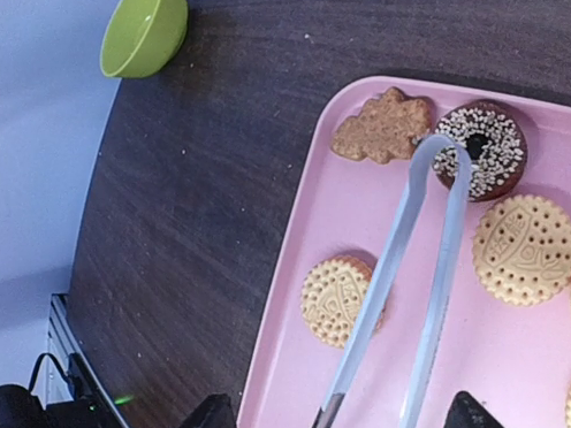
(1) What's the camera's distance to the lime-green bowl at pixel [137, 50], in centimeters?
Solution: 28.5
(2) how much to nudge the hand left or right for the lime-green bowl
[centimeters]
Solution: 16.7 left
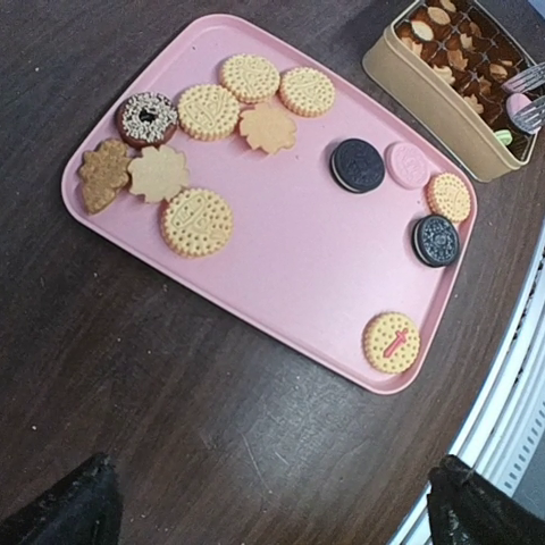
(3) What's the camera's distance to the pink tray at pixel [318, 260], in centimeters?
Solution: 28.4
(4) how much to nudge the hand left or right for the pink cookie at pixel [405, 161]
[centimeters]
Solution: 11.4 right
